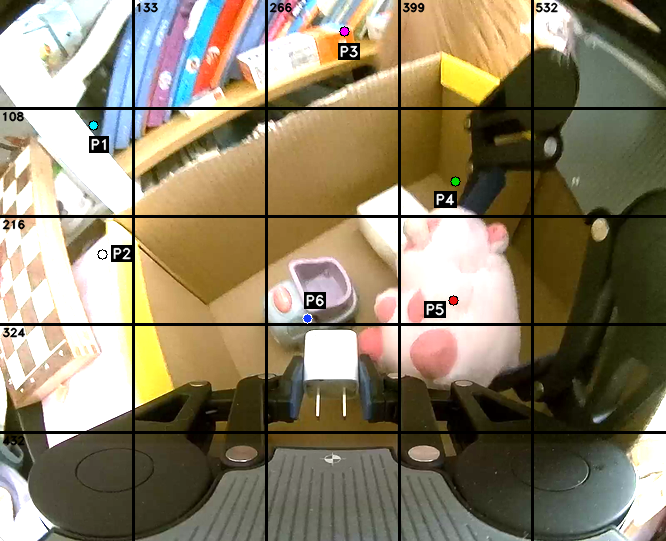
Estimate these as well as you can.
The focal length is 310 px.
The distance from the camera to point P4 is 248 mm.
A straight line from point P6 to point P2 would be 291 mm long.
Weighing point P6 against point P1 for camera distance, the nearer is point P6.
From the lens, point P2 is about 299 mm away.
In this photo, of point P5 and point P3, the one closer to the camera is point P5.
